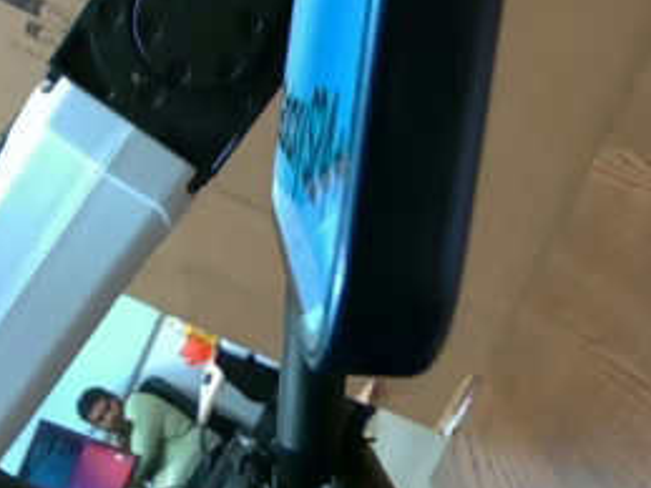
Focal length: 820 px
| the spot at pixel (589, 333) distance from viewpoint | 75 cm. |
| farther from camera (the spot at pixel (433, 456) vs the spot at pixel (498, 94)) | The spot at pixel (433, 456). |
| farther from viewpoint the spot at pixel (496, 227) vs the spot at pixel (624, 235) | The spot at pixel (496, 227). |
